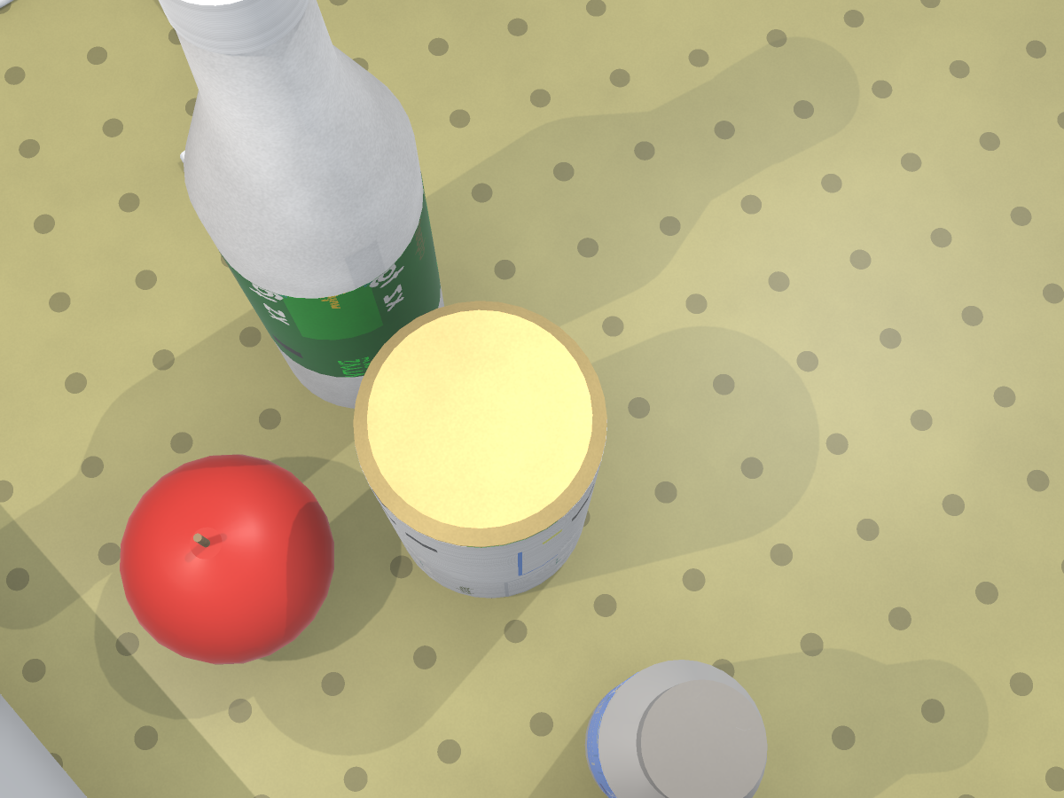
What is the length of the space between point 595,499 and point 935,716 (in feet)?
0.444

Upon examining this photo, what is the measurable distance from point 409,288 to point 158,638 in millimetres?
134

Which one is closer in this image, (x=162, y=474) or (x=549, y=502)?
(x=549, y=502)

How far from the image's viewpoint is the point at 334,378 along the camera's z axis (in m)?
0.415

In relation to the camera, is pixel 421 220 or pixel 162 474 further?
pixel 162 474

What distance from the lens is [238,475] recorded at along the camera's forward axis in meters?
0.389

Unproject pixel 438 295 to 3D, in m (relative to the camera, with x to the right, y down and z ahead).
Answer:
(-0.031, -0.034, 0.414)

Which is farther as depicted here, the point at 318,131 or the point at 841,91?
the point at 841,91

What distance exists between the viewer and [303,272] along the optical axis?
0.322 meters

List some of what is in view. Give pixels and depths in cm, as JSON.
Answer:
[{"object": "bottle", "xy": [677, 735], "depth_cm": 30.1}]

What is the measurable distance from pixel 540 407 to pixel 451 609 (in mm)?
131

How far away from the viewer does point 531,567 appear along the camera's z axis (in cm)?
37.9

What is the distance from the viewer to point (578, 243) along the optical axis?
0.469 meters

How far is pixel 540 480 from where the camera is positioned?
1.052 feet

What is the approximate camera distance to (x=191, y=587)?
0.375 meters

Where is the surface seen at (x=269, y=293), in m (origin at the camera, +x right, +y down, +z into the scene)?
(-0.071, -0.029, 0.343)

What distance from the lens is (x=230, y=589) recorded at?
1.231 feet

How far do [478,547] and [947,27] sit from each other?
307mm
